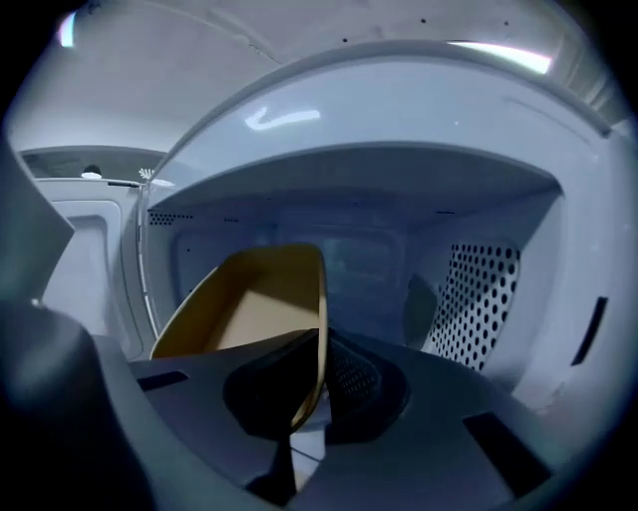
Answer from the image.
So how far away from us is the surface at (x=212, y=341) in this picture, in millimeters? 124 mm.
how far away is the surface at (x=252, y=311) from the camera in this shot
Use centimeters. 14.4 cm.
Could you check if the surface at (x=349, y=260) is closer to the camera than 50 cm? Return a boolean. True
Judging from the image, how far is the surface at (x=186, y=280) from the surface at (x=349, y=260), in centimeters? 27.6 cm.
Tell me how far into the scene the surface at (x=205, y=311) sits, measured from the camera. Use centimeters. 12.8 cm.
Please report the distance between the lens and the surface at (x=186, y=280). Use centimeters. 17.5 cm.
